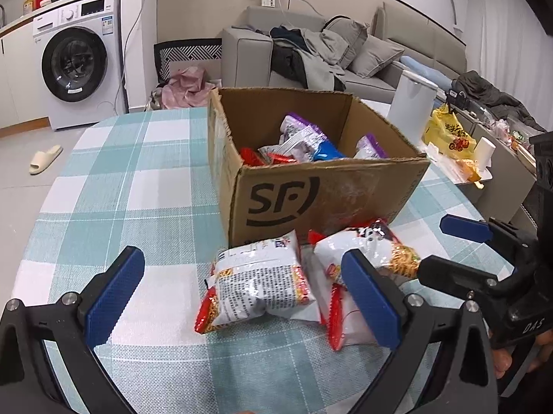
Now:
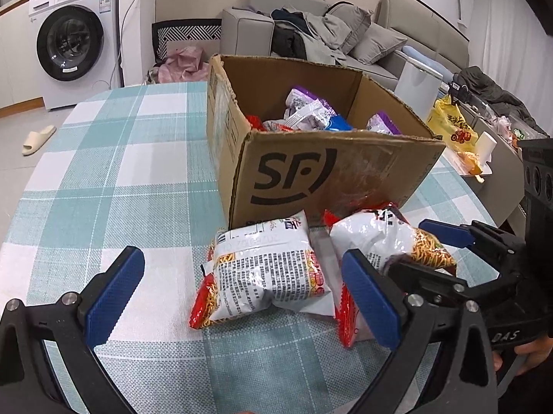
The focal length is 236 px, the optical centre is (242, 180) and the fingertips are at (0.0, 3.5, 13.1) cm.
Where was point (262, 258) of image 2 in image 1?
[255, 272]
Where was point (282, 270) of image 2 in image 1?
[272, 282]
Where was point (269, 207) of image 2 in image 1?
[263, 228]
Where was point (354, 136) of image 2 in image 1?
[336, 164]
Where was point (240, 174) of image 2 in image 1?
[235, 201]
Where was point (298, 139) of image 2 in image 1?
[283, 171]
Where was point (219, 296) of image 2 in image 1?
[219, 305]
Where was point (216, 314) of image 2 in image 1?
[217, 320]
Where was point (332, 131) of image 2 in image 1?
[317, 160]
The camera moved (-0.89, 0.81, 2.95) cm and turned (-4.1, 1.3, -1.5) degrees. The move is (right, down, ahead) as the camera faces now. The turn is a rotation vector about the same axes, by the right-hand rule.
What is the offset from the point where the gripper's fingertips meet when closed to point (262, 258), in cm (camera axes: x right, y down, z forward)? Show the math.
In image 1: (255, 272)
Lens distortion: small
With the camera's turn undone = (255, 272) rotated by (4.1, -1.3, 1.5) degrees = (247, 253)
Shift in x = 247 − 262 = -15 px
Pixels from centre = 247 − 242 = 5 px
Depth = (focal length × move right − pixels from centre × move ahead) ÷ shift = (236 × (-0.89) − 5 × 2.95) ÷ (-15) = (-210.04 − 14.75) ÷ (-15) = -224.79 ÷ (-15) = 15.0 cm
Right of the camera ≈ 1.3 cm
Down from the camera ≈ 5.2 cm
From the fingertips = (right, down, depth) − fingertips = (1.3, 5.2, 15.0) − (0.0, 3.5, 13.1) = (1.3, 1.7, 1.9) cm
Is that point where the fingertips would close? no
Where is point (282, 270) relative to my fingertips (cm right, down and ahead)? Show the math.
In image 1: (272, 282)
Lens distortion: small
With the camera's turn undone = (272, 282) rotated by (4.1, -1.3, 1.5) degrees = (263, 263)
Shift in x = 263 − 282 = -19 px
Pixels from centre = 263 − 242 = 21 px
Depth = (focal length × move right − pixels from centre × move ahead) ÷ shift = (236 × (-0.89) − 21 × 2.95) ÷ (-19) = (-210.04 − 61.95) ÷ (-19) = -271.99 ÷ (-19) = 14.3 cm
Right of the camera ≈ 2.6 cm
Down from the camera ≈ 5.9 cm
From the fingertips = (right, down, depth) − fingertips = (2.6, 5.9, 14.3) − (0.0, 3.5, 13.1) = (2.6, 2.4, 1.2) cm
Is that point where the fingertips would close? no
